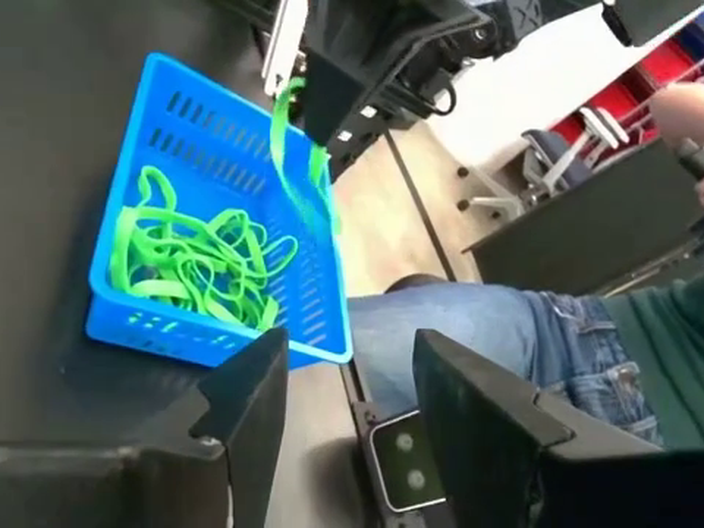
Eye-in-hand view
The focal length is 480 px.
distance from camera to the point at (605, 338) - 67 centimetres.
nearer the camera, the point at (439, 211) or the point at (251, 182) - The point at (251, 182).
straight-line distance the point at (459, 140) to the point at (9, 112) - 299 centimetres.
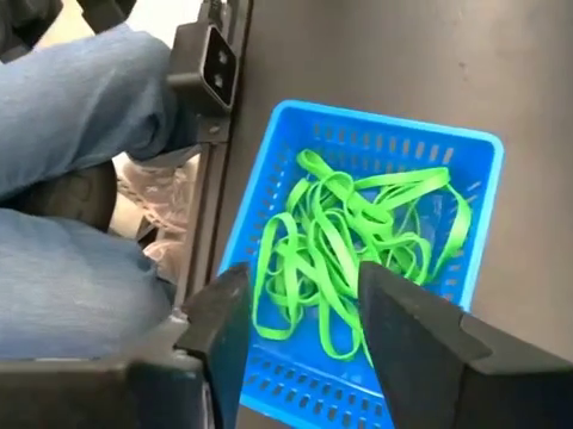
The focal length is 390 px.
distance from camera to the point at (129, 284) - 49 centimetres.
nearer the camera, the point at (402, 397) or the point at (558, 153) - The point at (402, 397).
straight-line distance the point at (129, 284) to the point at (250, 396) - 36 centimetres.
